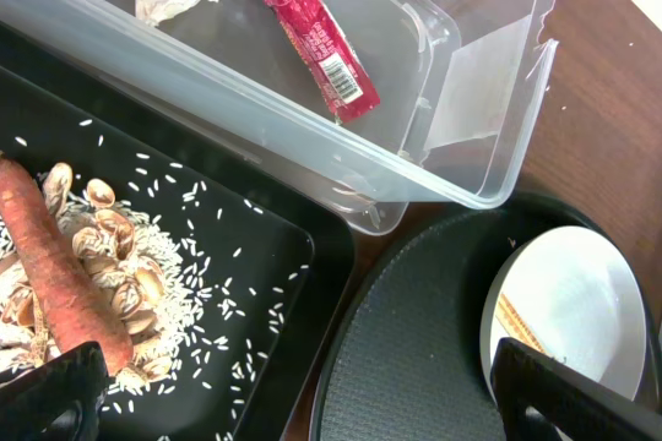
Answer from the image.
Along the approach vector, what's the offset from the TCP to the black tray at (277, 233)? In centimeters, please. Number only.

16.2

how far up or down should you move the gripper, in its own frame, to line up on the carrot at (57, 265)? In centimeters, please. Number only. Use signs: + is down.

3.3

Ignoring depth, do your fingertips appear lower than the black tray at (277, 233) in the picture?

yes

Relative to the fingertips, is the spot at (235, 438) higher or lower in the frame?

lower

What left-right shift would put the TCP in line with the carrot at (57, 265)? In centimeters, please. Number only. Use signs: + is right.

-12.0

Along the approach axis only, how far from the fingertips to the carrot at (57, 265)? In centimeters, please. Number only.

9.4

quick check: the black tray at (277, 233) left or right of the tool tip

left

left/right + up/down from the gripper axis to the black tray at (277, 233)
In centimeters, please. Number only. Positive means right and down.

-1.6, 5.1

